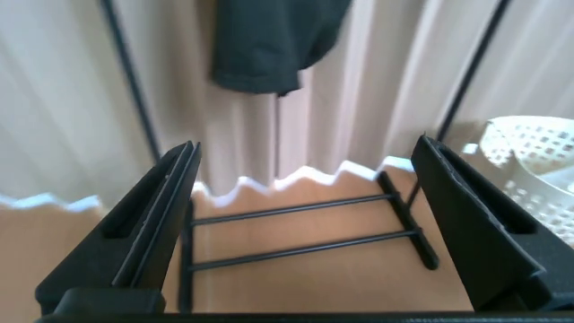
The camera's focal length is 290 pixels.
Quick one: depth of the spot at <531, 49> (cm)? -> about 100.6 cm
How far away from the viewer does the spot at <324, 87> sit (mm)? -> about 960 mm
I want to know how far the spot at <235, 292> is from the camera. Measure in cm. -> about 87.3 cm
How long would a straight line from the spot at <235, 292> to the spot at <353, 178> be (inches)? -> about 25.8 in
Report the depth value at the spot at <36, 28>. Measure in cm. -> about 67.5 cm
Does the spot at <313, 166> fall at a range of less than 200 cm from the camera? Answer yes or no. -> yes
